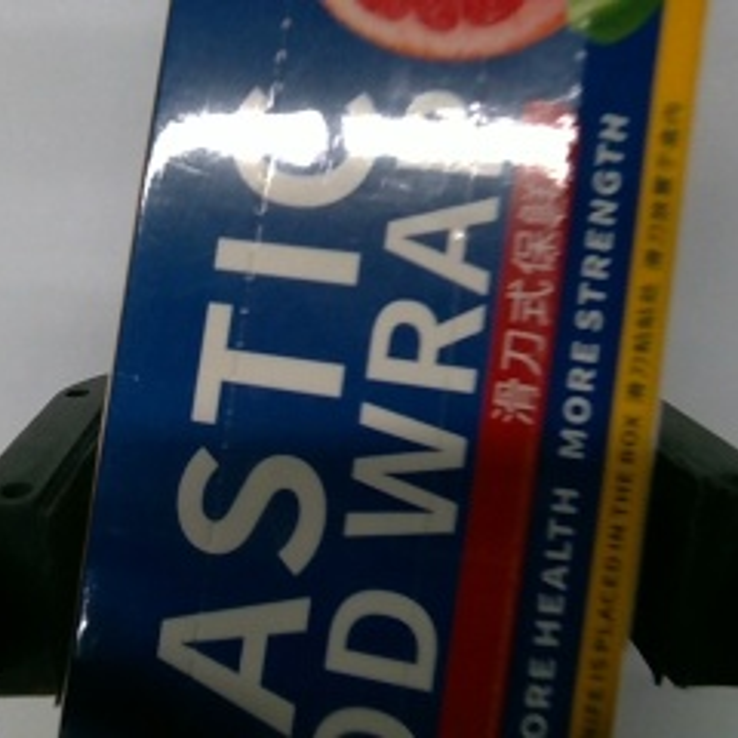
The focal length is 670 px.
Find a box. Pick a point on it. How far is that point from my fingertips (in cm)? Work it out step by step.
Where the fingertips would meet: at (340, 407), depth ≈ 11.2 cm
Box: at (385, 401), depth ≈ 6.1 cm
Ahead = object depth − fingertip depth = 6.1 − 11.2 = -5.1 cm
Right of the fingertips ≈ 0.0 cm
Down from the fingertips ≈ -0.4 cm
Straight-line distance = √(ahead² + right² + down²) = √((-5.1)² + 0.0² + (-0.4)²) = 5.1 cm
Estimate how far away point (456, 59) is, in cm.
6.2
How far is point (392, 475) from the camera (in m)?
0.06
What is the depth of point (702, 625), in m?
0.07
